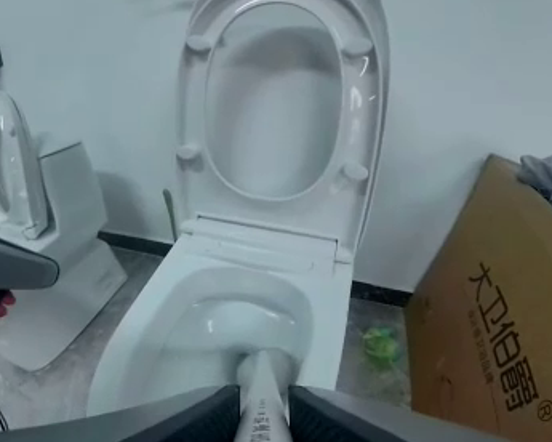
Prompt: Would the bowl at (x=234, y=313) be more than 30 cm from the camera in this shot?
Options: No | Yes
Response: Yes

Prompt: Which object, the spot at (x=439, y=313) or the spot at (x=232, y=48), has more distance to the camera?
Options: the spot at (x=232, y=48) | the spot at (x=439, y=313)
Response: the spot at (x=439, y=313)

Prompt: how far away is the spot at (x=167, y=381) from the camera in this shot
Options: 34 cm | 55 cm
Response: 34 cm

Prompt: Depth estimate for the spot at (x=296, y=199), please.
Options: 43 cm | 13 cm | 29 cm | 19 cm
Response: 43 cm

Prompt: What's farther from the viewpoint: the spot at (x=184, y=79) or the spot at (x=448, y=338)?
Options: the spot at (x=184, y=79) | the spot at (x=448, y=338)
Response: the spot at (x=448, y=338)

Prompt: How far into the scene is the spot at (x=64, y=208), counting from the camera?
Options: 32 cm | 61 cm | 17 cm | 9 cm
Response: 61 cm

